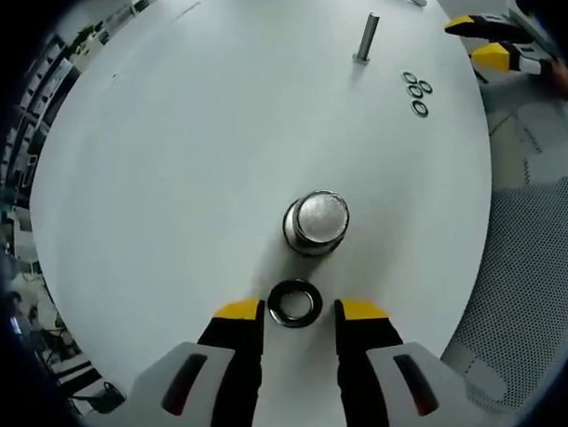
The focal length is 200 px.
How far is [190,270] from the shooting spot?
13.3cm

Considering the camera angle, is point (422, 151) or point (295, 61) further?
point (295, 61)

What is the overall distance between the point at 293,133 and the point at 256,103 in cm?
4.5

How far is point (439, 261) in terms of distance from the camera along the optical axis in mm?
117

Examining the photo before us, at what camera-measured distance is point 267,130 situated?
0.14 meters

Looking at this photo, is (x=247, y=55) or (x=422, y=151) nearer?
(x=422, y=151)

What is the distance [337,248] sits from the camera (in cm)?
12.6

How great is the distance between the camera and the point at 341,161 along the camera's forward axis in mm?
134

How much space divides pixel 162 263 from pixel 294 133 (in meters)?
0.15

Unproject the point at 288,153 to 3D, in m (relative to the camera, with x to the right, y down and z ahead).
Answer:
(0.003, -0.043, 0.137)

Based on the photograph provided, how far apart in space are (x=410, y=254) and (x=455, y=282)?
0.06 m

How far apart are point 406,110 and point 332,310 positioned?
17.9cm

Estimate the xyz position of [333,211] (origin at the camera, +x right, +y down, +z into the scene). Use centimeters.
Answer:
(1.6, -0.1, 6.3)

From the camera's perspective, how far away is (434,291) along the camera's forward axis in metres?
0.11

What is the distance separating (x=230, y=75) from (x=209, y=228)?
14.7cm

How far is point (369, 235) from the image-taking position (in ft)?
0.41

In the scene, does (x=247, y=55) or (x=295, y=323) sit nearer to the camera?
(x=295, y=323)

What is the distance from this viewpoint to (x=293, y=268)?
0.418ft

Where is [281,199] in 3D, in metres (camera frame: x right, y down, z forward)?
(-0.002, -0.010, 0.134)

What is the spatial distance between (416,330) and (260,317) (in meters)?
0.13

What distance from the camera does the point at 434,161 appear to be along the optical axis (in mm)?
127
